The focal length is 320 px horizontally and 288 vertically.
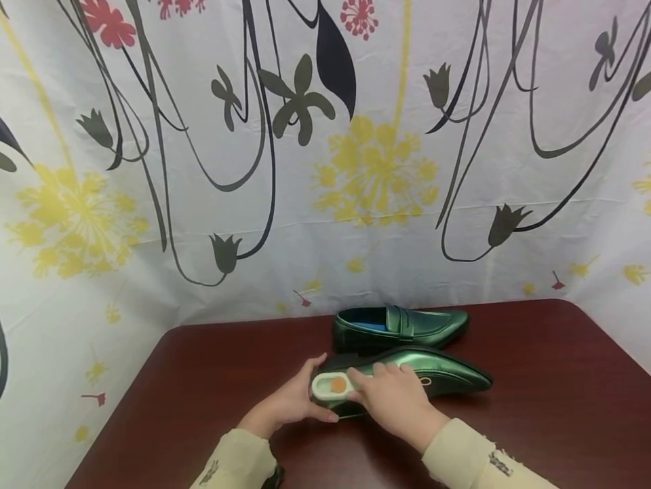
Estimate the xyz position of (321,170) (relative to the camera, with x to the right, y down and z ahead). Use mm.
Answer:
(-7, -153, 604)

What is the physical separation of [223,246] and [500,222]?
576 mm

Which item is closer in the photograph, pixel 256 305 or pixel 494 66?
pixel 494 66

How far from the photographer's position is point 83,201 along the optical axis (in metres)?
0.580

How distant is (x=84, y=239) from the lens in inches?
22.06

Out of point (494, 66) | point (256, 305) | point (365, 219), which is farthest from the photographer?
point (256, 305)

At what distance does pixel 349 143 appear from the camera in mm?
584

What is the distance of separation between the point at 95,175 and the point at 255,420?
1.791ft

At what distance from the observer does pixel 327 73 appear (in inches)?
20.50

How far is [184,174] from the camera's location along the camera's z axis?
2.033ft

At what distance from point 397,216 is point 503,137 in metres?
0.240

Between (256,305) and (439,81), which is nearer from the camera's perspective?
(439,81)

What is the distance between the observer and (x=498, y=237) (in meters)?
0.681

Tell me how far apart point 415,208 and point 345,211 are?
141 mm

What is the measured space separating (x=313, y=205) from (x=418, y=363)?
1.216 feet

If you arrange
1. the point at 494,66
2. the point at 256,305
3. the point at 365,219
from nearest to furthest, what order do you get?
the point at 494,66, the point at 365,219, the point at 256,305

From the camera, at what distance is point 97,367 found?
0.597 m

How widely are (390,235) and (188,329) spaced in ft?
1.972

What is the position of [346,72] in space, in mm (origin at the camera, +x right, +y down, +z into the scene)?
(33, -305, 516)

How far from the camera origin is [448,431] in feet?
1.244

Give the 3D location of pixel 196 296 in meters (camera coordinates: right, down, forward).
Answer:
(-0.304, 0.136, 0.768)

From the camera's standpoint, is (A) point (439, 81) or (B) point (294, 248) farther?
(B) point (294, 248)

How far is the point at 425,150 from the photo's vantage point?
0.576 meters
